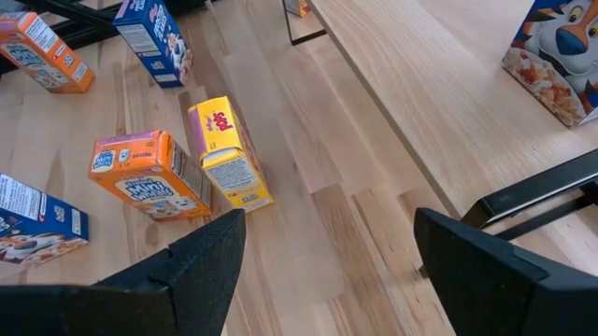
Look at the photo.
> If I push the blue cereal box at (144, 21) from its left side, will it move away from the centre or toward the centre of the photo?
toward the centre
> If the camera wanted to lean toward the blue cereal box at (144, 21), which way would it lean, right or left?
left
